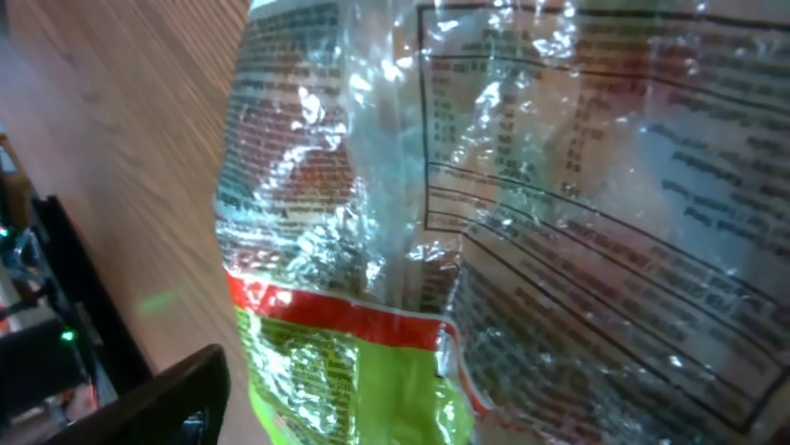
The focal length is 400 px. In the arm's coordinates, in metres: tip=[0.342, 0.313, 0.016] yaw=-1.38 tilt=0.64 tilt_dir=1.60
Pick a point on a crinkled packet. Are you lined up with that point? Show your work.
Crinkled packet: at (494, 223)
Spot straight below the gripper: (390, 368)
Error right in the picture ≈ 0.018 m
Error up in the picture ≈ 0.037 m
Picture right, in the arm's axes = (cos(yaw), sin(yaw)) = (cos(-1.38), sin(-1.38)) = (0.190, -0.982)
Picture up, in the arm's axes = (-sin(yaw), cos(yaw)) = (0.982, 0.190)
Move = error right * picture right + error up * picture up = 0.018 * (0.190, -0.982) + 0.037 * (0.982, 0.190) = (0.040, -0.011) m
Goal = tip + move = (0.342, 0.313) + (0.040, -0.011) = (0.382, 0.302) m
Distance to move = sqrt(0.040^2 + (-0.011)^2) = 0.041 m
Lined up (within 0.02 m)? 0.041 >= 0.02, so no
